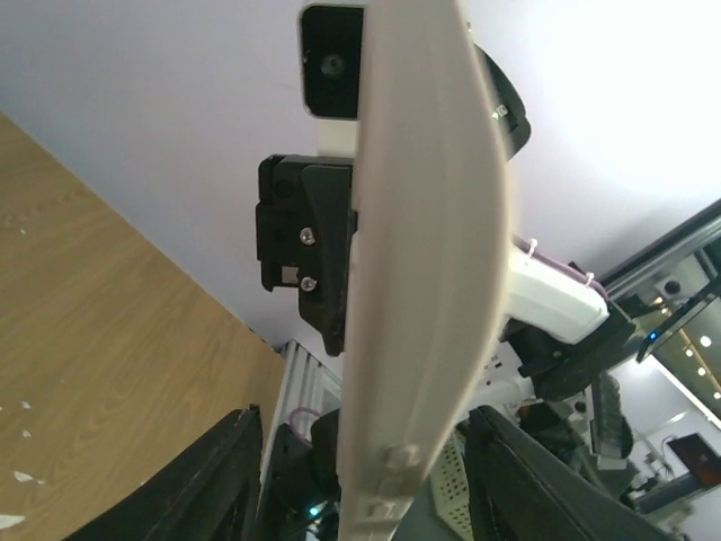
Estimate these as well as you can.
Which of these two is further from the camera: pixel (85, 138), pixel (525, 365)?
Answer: Pixel (85, 138)
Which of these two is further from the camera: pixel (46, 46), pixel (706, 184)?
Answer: Pixel (706, 184)
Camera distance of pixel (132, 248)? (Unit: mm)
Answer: Approximately 627 mm
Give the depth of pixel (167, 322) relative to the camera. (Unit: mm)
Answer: Approximately 589 mm
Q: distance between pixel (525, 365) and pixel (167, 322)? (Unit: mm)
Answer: Approximately 451 mm
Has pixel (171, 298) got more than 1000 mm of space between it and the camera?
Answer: No
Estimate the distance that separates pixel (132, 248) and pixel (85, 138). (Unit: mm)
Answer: Approximately 189 mm
